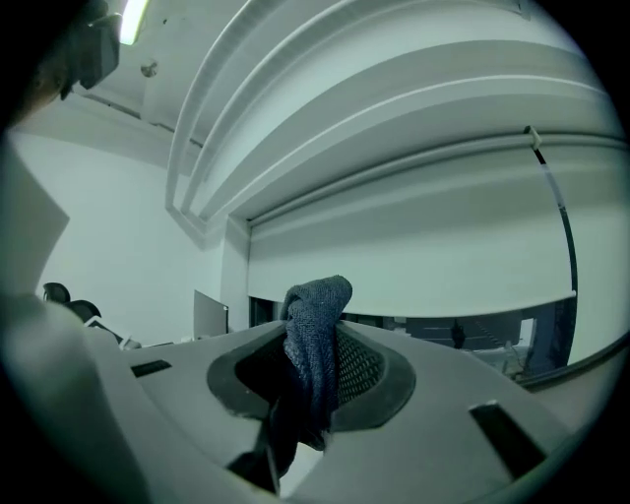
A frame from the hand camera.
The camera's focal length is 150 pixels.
the cloth observed depth (millimeters) ... 86
lens-to-point 335,222 distance (millimeters) ... 697
